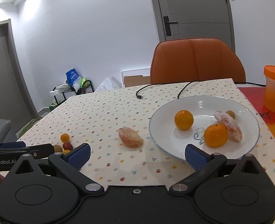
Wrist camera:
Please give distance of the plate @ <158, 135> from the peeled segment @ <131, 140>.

Roughly 2.1in.

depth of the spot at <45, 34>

About 68.6in from the camera.

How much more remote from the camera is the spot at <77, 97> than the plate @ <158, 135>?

Depth difference is 14.4in.

